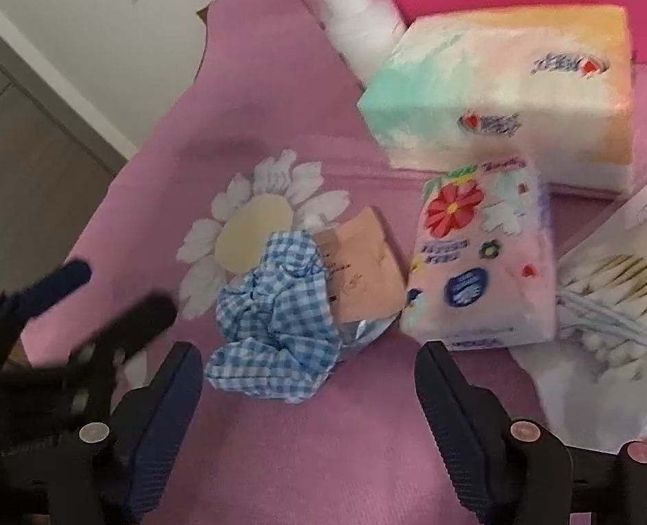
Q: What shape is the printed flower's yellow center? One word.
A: Round
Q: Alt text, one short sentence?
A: A black gripper reaches over a pink cloth with a checked scrunchie, tissue packs and cotton swabs.
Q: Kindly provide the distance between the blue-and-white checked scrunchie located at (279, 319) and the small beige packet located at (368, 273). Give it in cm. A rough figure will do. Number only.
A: 5
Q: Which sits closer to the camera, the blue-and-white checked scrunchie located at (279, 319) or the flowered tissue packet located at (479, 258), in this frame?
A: flowered tissue packet
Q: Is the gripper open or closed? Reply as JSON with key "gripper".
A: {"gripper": "open"}
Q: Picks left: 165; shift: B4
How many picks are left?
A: 165 picks
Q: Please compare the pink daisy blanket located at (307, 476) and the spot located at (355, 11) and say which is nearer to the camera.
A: pink daisy blanket
